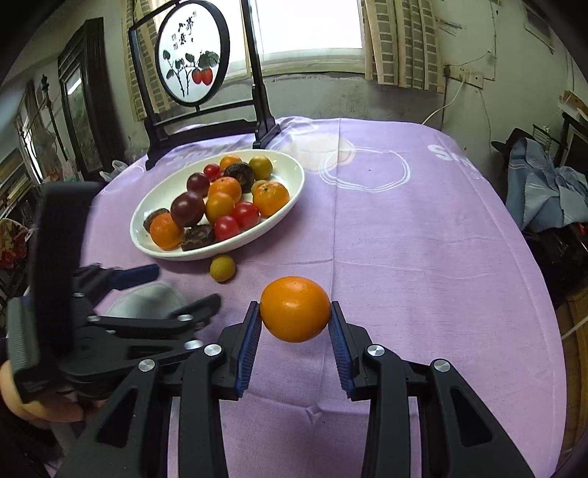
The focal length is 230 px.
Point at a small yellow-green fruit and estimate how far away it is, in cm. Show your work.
Location: (222, 268)
Edge pixels: (216, 256), (228, 280)
Span in the image = √((228 − 216)² + (280 − 256)²) = 27 px
Actual span ≈ 2.6 cm
Distance = focal length × actual span / span in the image = 230 × 2.6 / 27 = 22.1 cm
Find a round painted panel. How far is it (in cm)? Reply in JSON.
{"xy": [191, 70], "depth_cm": 35.8}
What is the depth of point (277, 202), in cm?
24.9
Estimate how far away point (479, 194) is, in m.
0.262
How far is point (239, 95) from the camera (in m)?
0.933
